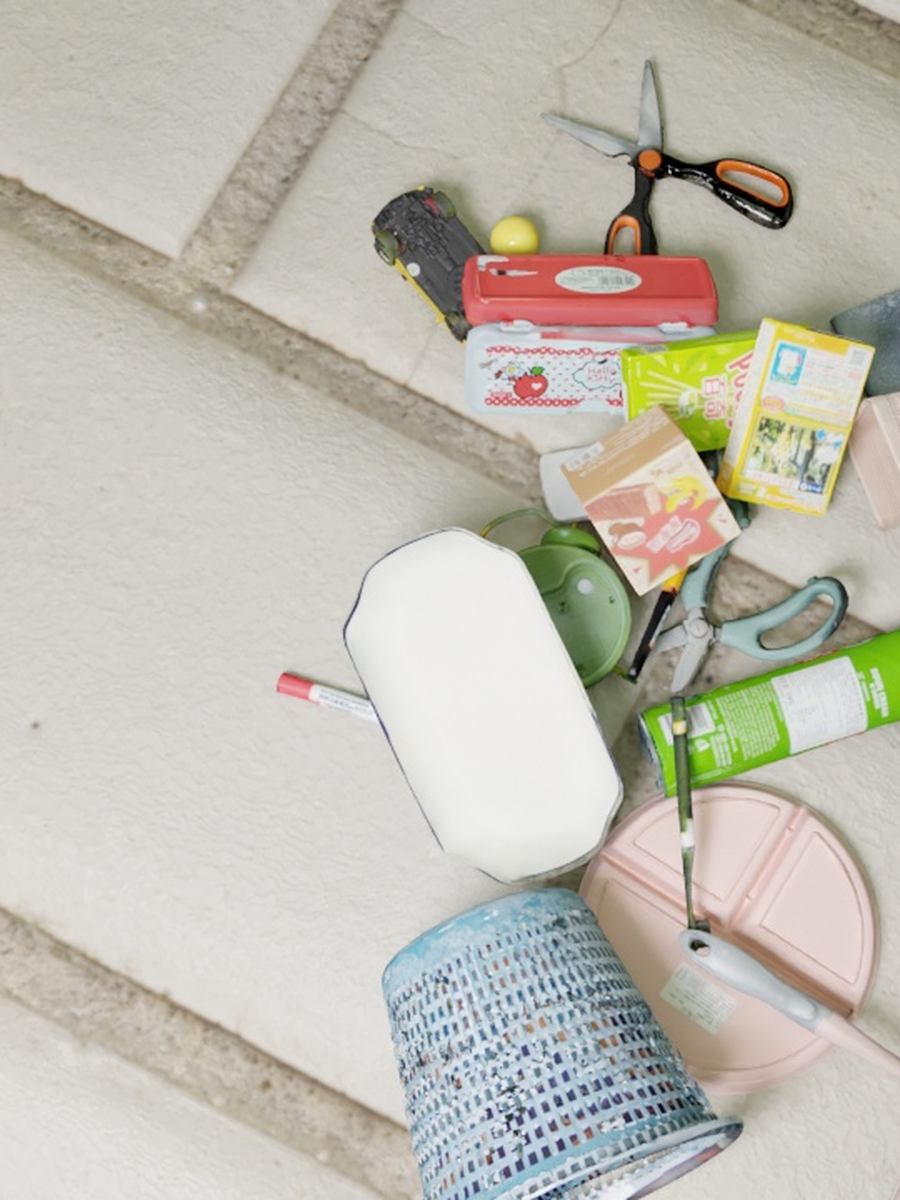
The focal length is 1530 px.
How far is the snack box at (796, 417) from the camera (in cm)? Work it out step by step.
Opposite edges: (819, 332), (769, 507)
Physical span parallel to the image plane: about 14.1 cm
Span in pixels = sqrt((819 - 769)^2 + (507 - 332)^2) = 182 px
Distance from the camera = focal length * physical span / span in pixels = 1530 * 14.1 / 182 = 118.5 cm
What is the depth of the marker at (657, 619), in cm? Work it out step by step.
Opposite edges: (680, 572), (628, 681)
Physical span parallel to the image plane: about 9.2 cm
Span in pixels = sqrt((680 - 628)^2 + (681 - 572)^2) = 121 px
Distance from the camera = focal length * physical span / span in pixels = 1530 * 9.2 / 121 = 116.3 cm
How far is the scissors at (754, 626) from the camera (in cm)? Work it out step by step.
Opposite edges: (626, 672), (847, 602)
Physical span parallel to the image plane: about 17.9 cm
Span in pixels = sqrt((847 - 626)^2 + (672 - 602)^2) = 232 px
Distance from the camera = focal length * physical span / span in pixels = 1530 * 17.9 / 232 = 118.0 cm
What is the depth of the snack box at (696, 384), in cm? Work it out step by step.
Opposite edges: (620, 358), (752, 358)
Physical span parallel to the image plane: about 10.3 cm
Span in pixels = 752 - 620 = 132 px
Distance from the camera = focal length * physical span / span in pixels = 1530 * 10.3 / 132 = 119.4 cm
